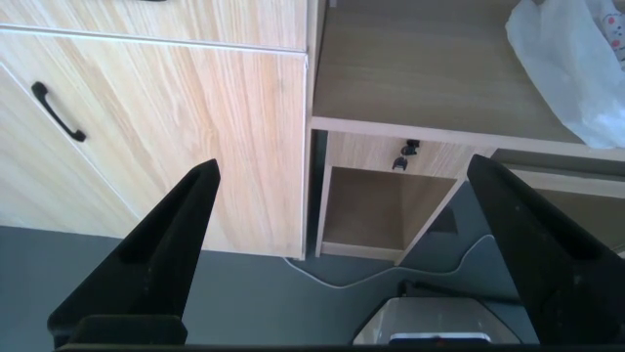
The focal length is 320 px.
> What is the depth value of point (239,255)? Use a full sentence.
In camera coordinates, point (239,255) has a depth of 1134 millimetres.
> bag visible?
Yes
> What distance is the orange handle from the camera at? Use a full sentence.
There isn't an orange handle in this view.
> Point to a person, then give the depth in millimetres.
I don't see any person in this image.
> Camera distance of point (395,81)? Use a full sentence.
From the viewpoint of this photo, point (395,81) is 568 millimetres away.
